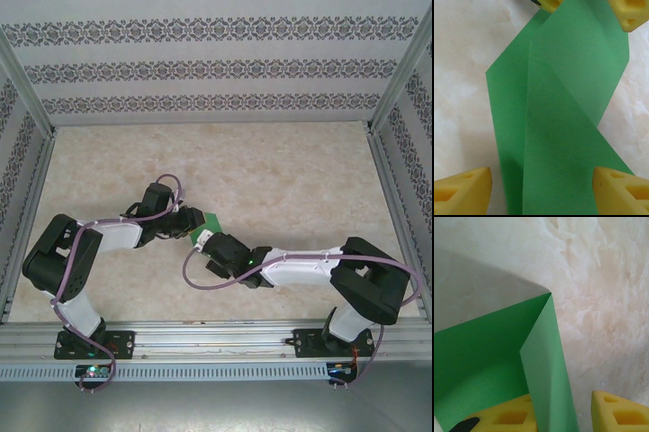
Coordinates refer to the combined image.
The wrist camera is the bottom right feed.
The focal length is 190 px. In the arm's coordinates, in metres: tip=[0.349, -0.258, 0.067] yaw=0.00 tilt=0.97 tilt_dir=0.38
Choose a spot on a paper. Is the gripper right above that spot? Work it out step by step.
Paper: at (477, 363)
Where the gripper would land: (509, 376)
Error right in the image ~ -0.020 m
Error up in the image ~ 0.014 m
Image right, in the arm's axes = (cos(yaw), sin(yaw)) = (cos(0.00), sin(0.00)) = (1.000, 0.000)
Image up, in the arm's axes = (-sin(yaw), cos(yaw)) = (0.000, 1.000)
Move = error right * image right + error up * image up = -0.020 * (1.000, 0.000) + 0.014 * (0.000, 1.000) = (-0.020, 0.014) m
Goal = tip + move = (0.349, -0.258) + (-0.020, 0.014) = (0.329, -0.244) m
Length of the move = sqrt((-0.020)**2 + 0.014**2) = 0.024 m
Lined up (within 0.02 m)? 0.024 >= 0.02, so no
